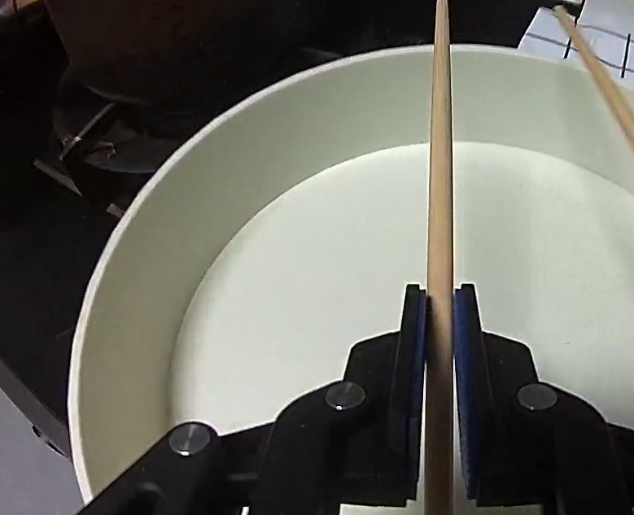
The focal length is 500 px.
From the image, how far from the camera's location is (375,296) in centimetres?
22.1

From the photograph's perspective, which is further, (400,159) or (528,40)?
(528,40)

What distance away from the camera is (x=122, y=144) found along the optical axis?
0.276m

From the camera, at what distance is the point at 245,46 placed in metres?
0.244

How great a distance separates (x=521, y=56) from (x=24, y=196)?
1.147ft

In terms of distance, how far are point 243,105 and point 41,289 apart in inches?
7.22

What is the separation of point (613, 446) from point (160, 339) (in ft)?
0.611

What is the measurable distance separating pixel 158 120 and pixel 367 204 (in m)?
0.130

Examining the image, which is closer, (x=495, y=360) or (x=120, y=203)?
(x=495, y=360)

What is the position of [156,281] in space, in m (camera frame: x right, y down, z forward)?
(-0.070, 0.012, 0.209)

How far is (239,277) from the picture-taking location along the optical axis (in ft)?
0.774

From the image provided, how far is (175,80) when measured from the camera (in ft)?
0.803

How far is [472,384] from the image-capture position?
8.2 cm

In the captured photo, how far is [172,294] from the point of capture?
22.0cm

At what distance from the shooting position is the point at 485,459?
0.235 feet

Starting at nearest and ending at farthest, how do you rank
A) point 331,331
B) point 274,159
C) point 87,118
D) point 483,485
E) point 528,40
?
point 483,485 → point 331,331 → point 274,159 → point 87,118 → point 528,40

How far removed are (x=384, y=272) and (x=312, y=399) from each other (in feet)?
0.477

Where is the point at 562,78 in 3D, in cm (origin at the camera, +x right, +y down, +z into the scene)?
(11.8, -8.6, 20.9)

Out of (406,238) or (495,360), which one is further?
(406,238)

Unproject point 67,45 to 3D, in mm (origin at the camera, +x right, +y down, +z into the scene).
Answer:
(-153, -112, 247)

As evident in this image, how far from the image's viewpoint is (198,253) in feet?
0.757

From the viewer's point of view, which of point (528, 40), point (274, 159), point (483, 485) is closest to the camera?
point (483, 485)

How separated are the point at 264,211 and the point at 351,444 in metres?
0.184
